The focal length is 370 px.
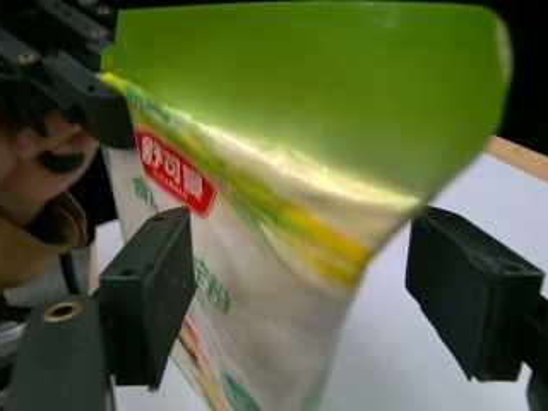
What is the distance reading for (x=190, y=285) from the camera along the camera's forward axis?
10.0 centimetres

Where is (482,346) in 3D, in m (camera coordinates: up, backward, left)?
(-0.029, -0.076, -0.042)

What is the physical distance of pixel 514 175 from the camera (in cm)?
43.7

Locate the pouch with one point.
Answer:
[283,172]

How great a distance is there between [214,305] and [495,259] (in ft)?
0.327

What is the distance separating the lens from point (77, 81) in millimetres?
130

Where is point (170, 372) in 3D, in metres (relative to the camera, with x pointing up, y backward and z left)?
(-0.134, -0.296, 0.083)

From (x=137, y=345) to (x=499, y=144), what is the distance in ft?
1.851

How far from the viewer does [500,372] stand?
0.254 ft

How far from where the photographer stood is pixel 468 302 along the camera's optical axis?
7.8 centimetres

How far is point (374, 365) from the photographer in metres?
0.276

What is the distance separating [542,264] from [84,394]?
38.2 cm

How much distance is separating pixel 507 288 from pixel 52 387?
7.8cm

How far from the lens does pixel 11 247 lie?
27.0 centimetres

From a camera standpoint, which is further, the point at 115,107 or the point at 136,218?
the point at 136,218

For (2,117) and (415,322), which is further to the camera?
(415,322)

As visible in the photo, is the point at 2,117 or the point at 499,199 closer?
the point at 2,117

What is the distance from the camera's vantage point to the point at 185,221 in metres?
0.092
